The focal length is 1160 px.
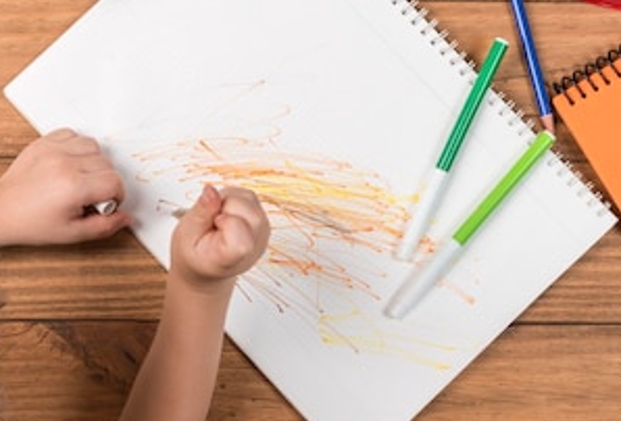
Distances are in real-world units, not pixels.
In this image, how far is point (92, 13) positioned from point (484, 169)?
27 cm

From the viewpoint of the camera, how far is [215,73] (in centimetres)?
75

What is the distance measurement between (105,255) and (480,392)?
0.85ft

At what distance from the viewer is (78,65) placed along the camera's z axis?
747mm

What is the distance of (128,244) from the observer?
752 millimetres

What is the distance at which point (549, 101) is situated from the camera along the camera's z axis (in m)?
0.77

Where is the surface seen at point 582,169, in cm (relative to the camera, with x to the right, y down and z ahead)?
(18, -3, 77)

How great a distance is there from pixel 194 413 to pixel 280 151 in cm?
17

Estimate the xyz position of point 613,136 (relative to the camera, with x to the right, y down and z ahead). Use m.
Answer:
(0.20, -0.05, 0.76)

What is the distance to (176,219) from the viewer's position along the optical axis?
0.74 m

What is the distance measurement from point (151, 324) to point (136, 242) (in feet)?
0.18

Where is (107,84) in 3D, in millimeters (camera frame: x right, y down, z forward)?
(-132, -82, 746)

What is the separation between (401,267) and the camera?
2.46 feet

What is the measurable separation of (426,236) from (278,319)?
11 centimetres

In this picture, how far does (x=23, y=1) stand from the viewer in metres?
0.75

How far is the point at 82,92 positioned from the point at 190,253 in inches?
6.1

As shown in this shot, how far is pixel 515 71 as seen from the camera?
774 millimetres

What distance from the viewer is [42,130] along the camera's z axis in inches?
29.3
